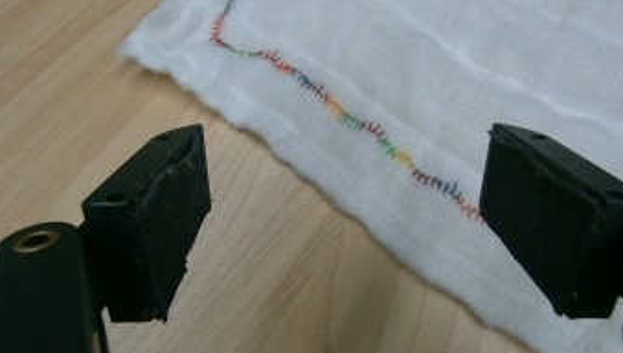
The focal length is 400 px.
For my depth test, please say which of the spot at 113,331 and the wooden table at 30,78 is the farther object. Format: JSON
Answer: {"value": "wooden table at 30,78"}
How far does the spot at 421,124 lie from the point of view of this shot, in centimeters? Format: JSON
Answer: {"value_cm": 15.7}
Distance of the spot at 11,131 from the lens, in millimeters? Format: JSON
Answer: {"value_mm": 167}
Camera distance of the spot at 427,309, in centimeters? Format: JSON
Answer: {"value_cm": 13.0}
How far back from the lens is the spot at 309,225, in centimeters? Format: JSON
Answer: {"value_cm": 14.4}
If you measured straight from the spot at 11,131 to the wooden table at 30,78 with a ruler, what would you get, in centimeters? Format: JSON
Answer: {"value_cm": 2.8}
